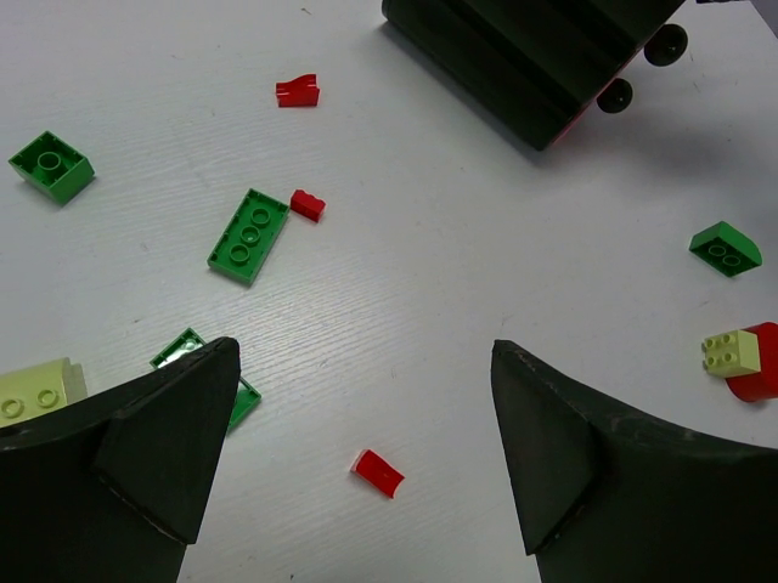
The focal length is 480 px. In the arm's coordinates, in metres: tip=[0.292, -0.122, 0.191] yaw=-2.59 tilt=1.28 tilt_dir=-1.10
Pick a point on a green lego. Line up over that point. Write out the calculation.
Green lego: at (50, 164)
Spot straight below the gripper: (302, 421)
Gap right in the picture ≈ -0.179 m
Gap up in the picture ≈ 0.154 m
Picture right, in the arm's axes = (cos(yaw), sin(yaw)) = (cos(-2.59), sin(-2.59)) = (-0.852, -0.524)
Picture up, in the arm's axes = (-sin(yaw), cos(yaw)) = (0.524, -0.852)
Move = gap right × picture right + gap up × picture up = -0.179 × (-0.852, -0.524) + 0.154 × (0.524, -0.852) = (0.233, -0.037) m
Target = tip + move = (0.292, -0.122) + (0.233, -0.037) = (0.525, -0.159) m
Distance to move = √(0.233² + (-0.037)²) = 0.236 m
Lined up before moving (within 0.02 m)? 0.236 ≥ 0.02, so no
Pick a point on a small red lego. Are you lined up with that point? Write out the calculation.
Small red lego: at (371, 468)
Spot straight below the gripper: (302, 421)
Gap right in the picture ≈ 0.044 m
Gap up in the picture ≈ -0.028 m
Picture right, in the arm's axes = (cos(yaw), sin(yaw)) = (cos(-2.59), sin(-2.59)) = (-0.852, -0.524)
Picture up, in the arm's axes = (-sin(yaw), cos(yaw)) = (0.524, -0.852)
Move = gap right × picture right + gap up × picture up = 0.044 × (-0.852, -0.524) + (-0.028) × (0.524, -0.852) = (-0.052, 0.001) m
Target = tip + move = (0.292, -0.122) + (-0.052, 0.001) = (0.240, -0.121) m
Distance to move = √((-0.052)² + 0.001²) = 0.052 m
Lined up (within 0.02 m)? 0.052 ≥ 0.02, so no
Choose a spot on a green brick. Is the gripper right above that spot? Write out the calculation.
Green brick: at (720, 245)
Spot straight below the gripper: (302, 421)
Gap right in the picture ≈ 0.355 m
Gap up in the picture ≈ 0.162 m
Picture right, in the arm's axes = (cos(yaw), sin(yaw)) = (cos(-2.59), sin(-2.59)) = (-0.852, -0.524)
Picture up, in the arm's axes = (-sin(yaw), cos(yaw)) = (0.524, -0.852)
Move = gap right × picture right + gap up × picture up = 0.355 × (-0.852, -0.524) + 0.162 × (0.524, -0.852) = (-0.218, -0.324) m
Target = tip + move = (0.292, -0.122) + (-0.218, -0.324) = (0.074, -0.446) m
Distance to move = √((-0.218)² + (-0.324)²) = 0.391 m
Lined up (within 0.02 m)? 0.391 ≥ 0.02, so no
